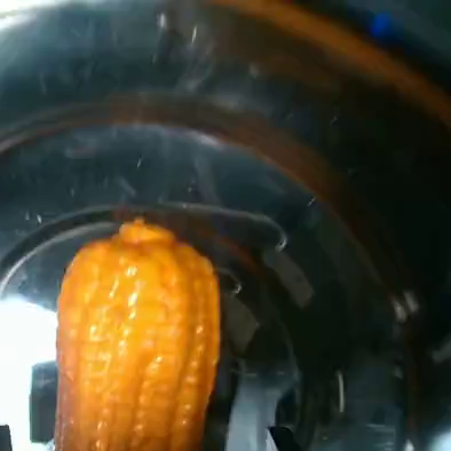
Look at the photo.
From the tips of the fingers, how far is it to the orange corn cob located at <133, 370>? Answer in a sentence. Distance from the claw tips to the orange corn cob located at <133, 370> is estimated at 0.041m.
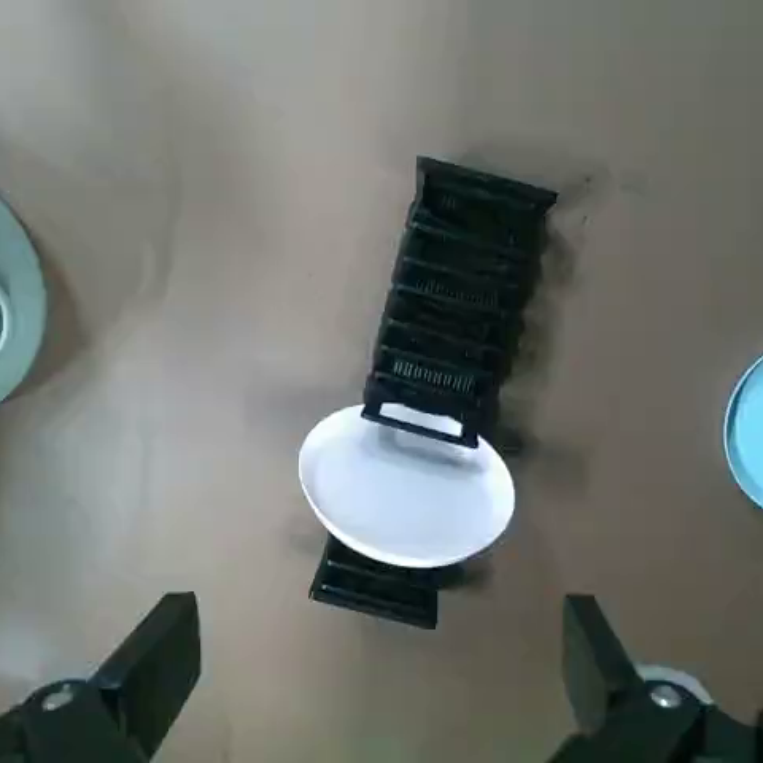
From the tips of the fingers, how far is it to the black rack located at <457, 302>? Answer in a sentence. Distance from the claw tips to the black rack located at <457, 302> is estimated at 0.421m.
